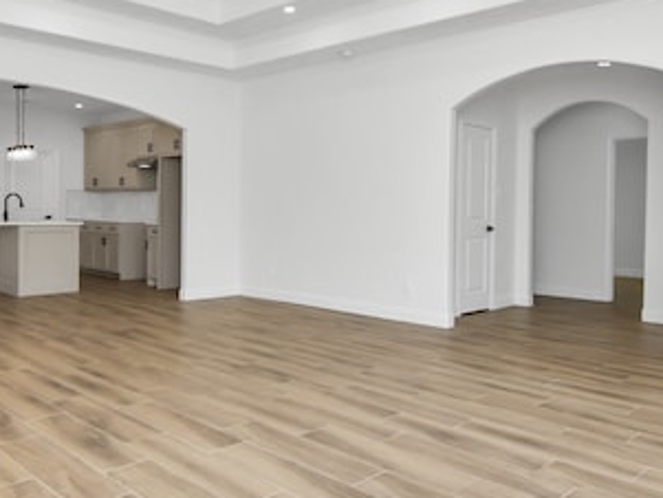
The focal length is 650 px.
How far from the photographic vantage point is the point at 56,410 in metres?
3.76

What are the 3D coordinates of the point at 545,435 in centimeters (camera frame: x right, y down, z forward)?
(111, 96, 345)

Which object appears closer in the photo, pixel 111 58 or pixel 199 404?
pixel 199 404

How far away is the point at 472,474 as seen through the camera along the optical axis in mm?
2952

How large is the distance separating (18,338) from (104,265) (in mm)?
4820

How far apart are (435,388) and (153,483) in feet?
6.78

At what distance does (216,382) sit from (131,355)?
3.47ft

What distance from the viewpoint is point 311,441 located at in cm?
334

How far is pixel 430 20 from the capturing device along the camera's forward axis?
18.5 feet

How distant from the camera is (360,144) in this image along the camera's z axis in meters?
7.05

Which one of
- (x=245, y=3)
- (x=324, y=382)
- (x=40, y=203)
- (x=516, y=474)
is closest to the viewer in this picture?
(x=516, y=474)

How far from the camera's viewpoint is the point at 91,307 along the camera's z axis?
7379 mm

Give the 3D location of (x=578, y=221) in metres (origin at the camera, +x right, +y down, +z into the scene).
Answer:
(3.32, -0.39, 8.75)

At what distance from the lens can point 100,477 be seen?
9.44ft

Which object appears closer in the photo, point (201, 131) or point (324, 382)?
point (324, 382)

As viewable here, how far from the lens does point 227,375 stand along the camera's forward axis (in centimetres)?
457

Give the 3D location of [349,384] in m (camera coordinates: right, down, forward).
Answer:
(0.11, 0.89, 4.39)

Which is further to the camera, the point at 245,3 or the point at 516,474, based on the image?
the point at 245,3

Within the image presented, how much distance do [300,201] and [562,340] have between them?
331 centimetres

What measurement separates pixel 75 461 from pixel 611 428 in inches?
107

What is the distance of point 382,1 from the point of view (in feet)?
19.4

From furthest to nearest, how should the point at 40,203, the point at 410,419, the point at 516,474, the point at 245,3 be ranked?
1. the point at 40,203
2. the point at 245,3
3. the point at 410,419
4. the point at 516,474

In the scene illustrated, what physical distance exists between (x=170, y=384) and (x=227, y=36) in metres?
4.30
